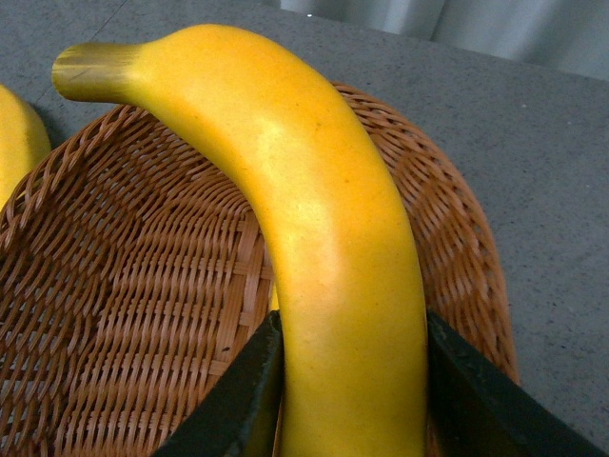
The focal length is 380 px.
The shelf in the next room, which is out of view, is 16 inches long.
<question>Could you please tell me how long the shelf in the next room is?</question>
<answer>16 inches</answer>
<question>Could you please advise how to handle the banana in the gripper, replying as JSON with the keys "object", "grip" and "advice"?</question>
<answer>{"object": "banana", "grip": "gentle", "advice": "Hold it steadily without squeezing hard, and lower it slowly before letting go."}</answer>
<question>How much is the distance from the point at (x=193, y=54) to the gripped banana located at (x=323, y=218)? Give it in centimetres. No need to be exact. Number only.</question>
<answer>5</answer>
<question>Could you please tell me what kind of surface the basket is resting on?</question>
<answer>The basket is resting on a dark grey, finely speckled surface.</answer>
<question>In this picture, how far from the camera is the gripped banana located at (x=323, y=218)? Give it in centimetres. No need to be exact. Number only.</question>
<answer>8</answer>
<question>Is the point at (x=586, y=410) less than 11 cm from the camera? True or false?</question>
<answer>False.</answer>
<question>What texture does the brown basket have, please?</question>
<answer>A woven, wicker-like texture</answer>
